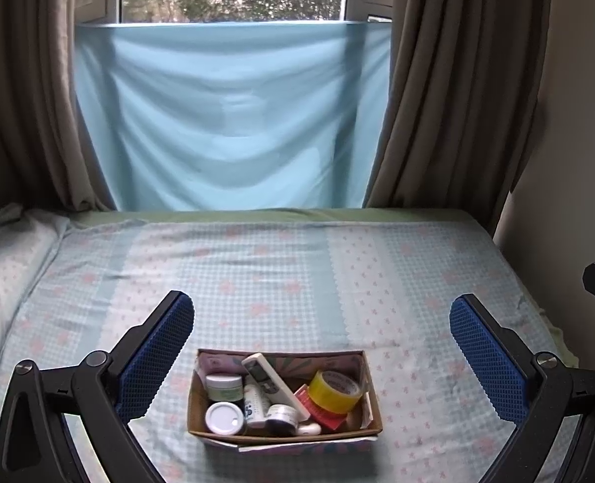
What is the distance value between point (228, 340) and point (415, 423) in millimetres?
461

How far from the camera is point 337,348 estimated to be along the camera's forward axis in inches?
26.69

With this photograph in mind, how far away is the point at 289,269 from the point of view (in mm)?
868

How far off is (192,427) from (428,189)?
1.099m

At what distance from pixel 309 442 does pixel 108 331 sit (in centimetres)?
55.9

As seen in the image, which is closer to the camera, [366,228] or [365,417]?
[365,417]

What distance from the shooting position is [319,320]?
73.7 centimetres

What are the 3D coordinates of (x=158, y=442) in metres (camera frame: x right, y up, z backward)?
(-0.286, -0.406, -0.462)

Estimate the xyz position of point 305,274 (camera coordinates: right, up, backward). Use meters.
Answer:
(0.022, -0.094, -0.852)

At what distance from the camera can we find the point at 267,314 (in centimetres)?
74.7

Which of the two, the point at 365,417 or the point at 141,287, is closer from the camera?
the point at 365,417

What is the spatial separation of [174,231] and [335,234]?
0.545 m

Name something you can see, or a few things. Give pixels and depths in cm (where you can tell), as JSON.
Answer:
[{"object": "small dark jar", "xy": [281, 418], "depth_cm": 45.3}, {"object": "red box", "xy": [323, 414], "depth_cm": 48.6}, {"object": "white remote", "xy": [267, 378], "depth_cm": 50.7}, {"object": "white-lidded jar", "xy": [224, 418], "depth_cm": 47.6}, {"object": "green-labelled jar", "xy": [224, 387], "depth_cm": 51.2}, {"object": "blue cloth", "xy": [233, 117]}]

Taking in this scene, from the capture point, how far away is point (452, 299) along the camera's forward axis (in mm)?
782

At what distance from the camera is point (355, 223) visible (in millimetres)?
1034

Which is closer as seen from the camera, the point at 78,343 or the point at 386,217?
the point at 78,343

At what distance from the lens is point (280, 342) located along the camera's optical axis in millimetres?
685

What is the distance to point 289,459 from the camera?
0.468 meters
